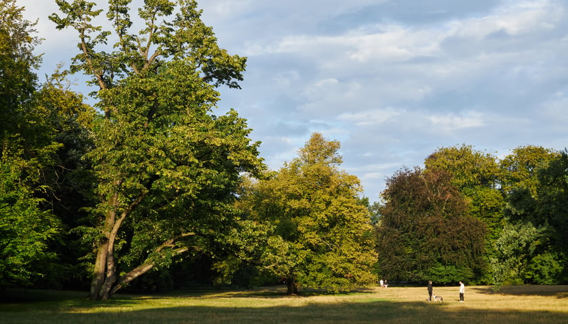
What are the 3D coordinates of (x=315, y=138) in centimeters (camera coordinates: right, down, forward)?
(391, -290, 6366)

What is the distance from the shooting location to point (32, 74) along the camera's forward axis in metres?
36.4

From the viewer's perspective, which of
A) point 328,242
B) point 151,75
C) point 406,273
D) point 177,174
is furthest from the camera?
point 406,273

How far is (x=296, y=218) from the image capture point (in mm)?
55250

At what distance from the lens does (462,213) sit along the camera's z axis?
3095 inches

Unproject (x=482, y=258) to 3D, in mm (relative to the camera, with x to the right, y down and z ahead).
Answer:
(29101, 14228, 75000)

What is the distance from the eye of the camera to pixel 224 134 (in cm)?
3566

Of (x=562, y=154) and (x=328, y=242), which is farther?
(x=328, y=242)

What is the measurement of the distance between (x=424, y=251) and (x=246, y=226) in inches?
1662

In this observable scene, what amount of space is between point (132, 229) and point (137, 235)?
2.75 ft

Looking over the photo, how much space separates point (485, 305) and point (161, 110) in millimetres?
27187

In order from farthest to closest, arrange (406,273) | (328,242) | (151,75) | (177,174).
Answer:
(406,273) → (328,242) → (151,75) → (177,174)

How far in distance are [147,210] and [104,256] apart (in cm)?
456

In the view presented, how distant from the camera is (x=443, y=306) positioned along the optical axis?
116 feet

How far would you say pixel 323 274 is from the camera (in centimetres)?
5234

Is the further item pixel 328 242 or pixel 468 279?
pixel 468 279

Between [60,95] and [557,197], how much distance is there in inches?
1725

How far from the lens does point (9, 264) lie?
1079 inches

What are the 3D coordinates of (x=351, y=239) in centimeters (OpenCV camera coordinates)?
(718, 833, 5456)

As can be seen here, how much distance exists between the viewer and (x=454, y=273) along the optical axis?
74188 millimetres

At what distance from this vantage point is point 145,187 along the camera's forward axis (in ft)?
115

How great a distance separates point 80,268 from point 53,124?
12.3m

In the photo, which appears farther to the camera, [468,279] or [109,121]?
[468,279]
